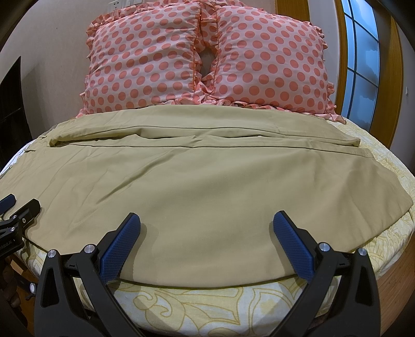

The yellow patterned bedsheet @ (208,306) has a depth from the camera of 0.065m.
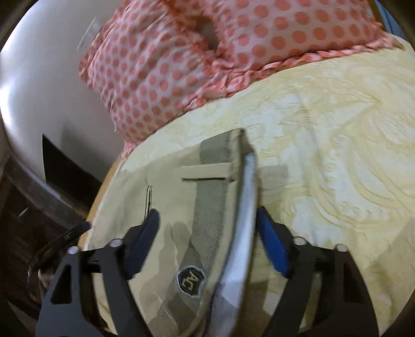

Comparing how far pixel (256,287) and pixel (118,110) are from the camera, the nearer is pixel (256,287).
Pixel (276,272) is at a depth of 0.084m.
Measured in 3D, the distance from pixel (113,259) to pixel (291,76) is 0.295m.
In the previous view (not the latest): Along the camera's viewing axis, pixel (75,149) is 0.213m out.
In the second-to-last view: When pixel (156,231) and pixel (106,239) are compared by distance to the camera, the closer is pixel (106,239).
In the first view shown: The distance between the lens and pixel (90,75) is 0.383m.
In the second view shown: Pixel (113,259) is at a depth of 0.057m.
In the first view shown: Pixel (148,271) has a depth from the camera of 0.080m.
